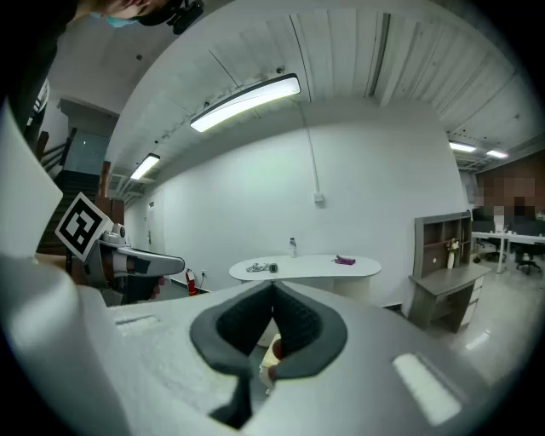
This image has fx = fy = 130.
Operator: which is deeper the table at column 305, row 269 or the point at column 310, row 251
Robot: The point at column 310, row 251.
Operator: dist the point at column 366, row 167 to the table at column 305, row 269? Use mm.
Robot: Somewhere around 1173 millimeters.
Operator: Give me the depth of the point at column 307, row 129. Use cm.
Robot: I'd say 132.6 centimeters.
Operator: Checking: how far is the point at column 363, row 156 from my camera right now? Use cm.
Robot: 112.1 centimeters.
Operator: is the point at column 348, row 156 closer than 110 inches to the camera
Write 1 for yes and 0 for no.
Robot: 1
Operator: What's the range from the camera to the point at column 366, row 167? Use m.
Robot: Its depth is about 1.112 meters.
